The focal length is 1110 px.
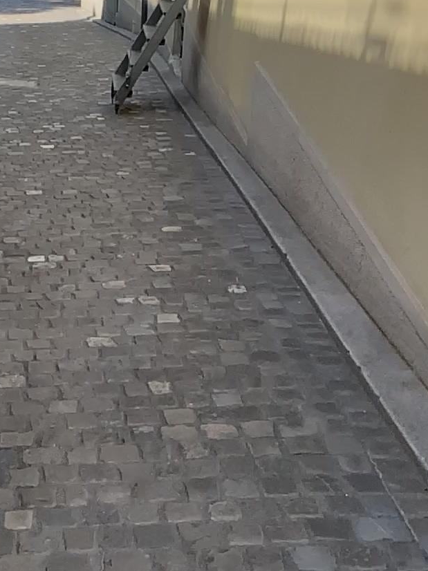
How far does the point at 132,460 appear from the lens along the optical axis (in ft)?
9.74

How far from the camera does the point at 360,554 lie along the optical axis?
2567mm

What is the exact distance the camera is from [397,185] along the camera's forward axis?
12.1 feet

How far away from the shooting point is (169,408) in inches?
130

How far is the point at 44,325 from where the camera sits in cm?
391

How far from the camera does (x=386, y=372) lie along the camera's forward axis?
3.53m

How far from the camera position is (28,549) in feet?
8.31

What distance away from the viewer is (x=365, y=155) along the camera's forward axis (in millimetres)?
4091

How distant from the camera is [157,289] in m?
4.33
